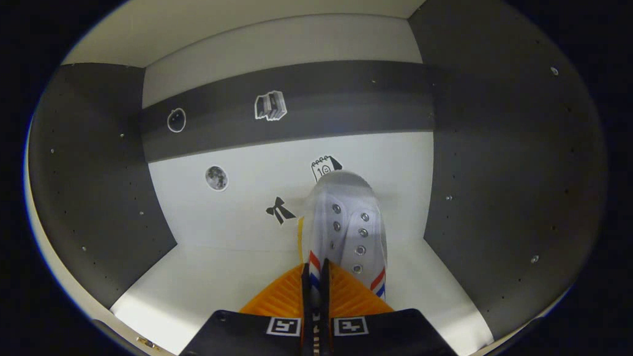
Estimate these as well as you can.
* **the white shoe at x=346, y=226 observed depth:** 0.149m
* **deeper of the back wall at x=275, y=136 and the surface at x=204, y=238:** The surface at x=204, y=238
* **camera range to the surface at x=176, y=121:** 0.240m
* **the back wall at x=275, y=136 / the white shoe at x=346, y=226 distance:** 0.163m
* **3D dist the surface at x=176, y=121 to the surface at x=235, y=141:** 0.120m
